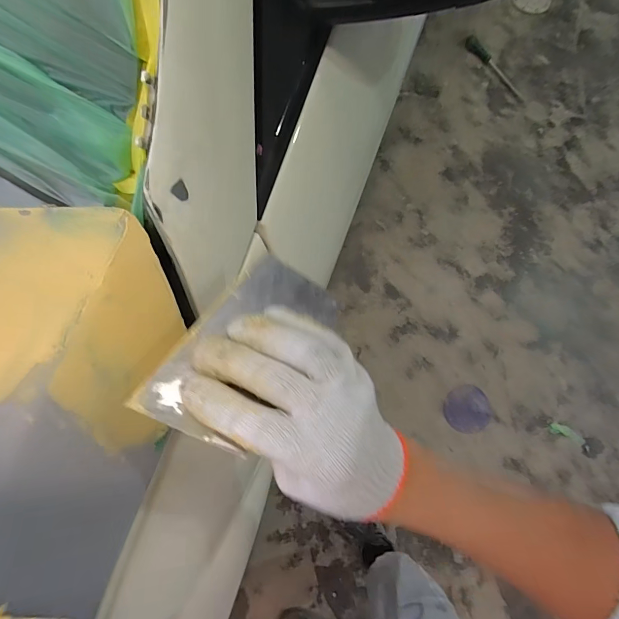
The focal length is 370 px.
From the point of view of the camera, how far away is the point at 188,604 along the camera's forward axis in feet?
1.360

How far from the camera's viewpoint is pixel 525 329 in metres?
1.175

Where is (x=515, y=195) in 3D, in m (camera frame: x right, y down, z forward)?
(0.703, -0.388, 1.250)

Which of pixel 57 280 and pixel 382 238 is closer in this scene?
pixel 57 280

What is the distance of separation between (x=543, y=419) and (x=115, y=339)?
50.33 inches

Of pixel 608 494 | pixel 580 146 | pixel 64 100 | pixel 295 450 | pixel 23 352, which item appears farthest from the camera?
pixel 580 146

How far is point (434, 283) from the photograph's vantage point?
1.183m

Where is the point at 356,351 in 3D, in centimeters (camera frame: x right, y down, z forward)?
(14.5, 13.0, 114.2)

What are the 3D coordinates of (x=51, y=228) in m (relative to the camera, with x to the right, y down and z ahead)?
(-0.166, -0.052, 0.235)

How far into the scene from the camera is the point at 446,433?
3.635 ft

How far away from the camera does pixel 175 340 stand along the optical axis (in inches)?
10.66

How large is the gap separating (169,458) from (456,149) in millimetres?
1335

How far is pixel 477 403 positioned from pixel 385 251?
556mm

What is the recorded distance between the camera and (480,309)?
1188 mm

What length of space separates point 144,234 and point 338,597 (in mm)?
1160

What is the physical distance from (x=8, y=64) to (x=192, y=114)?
0.119m

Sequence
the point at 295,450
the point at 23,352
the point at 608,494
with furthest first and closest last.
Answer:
the point at 608,494
the point at 23,352
the point at 295,450

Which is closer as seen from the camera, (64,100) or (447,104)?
(64,100)

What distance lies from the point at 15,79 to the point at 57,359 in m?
0.187

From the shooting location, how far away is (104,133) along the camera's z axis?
25.5 centimetres

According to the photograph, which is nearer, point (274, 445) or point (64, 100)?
point (274, 445)

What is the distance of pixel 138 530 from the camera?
1.039 ft

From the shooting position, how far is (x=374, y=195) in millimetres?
1210
